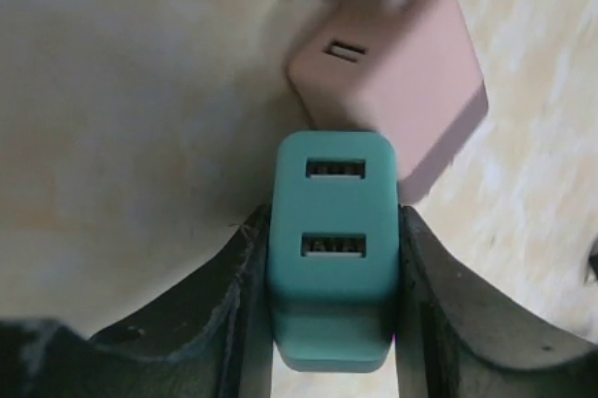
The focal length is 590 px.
What's the depth of the teal USB plug located at [333, 287] in this frame?
11.2 cm
